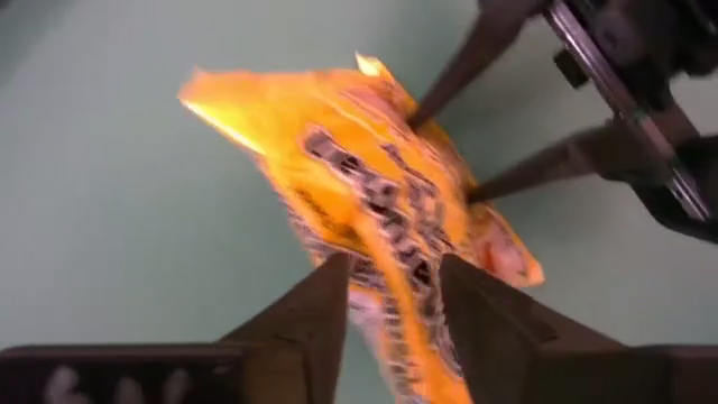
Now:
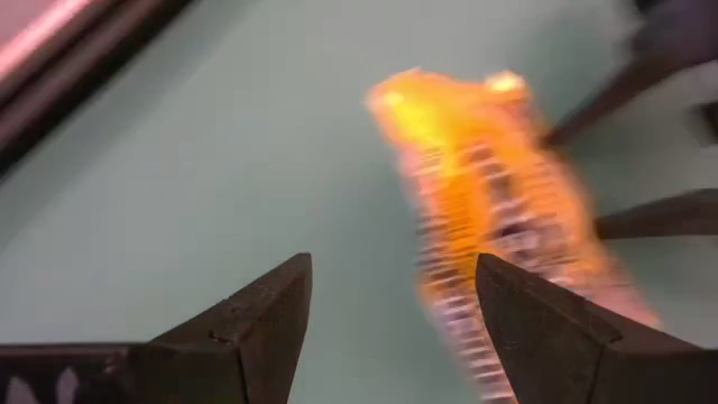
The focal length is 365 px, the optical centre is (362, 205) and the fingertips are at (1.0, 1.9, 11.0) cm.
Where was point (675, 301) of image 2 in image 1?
[560, 248]
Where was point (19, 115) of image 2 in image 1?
out of view
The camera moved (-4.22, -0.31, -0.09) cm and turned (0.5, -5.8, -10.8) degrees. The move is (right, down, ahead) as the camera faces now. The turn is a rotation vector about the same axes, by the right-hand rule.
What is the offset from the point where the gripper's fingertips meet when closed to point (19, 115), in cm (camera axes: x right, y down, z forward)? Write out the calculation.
Same point in image 1: out of view, so can't triangulate
Depth ≈ 13.4 cm
Right of the camera = (x - centre x) × depth / focal length = (19 - 362) × 13.4 / 365 = -12.6 cm
Down from the camera = (y - centre y) × depth / focal length = (115 - 205) × 13.4 / 365 = -3.3 cm
Offset = (right, down, depth) - fingertips = (-12.6, -3.3, 13.4) - (1.0, 1.9, 11.0) = (-13.6, -5.2, 2.4) cm
Is that point where the fingertips would close? no
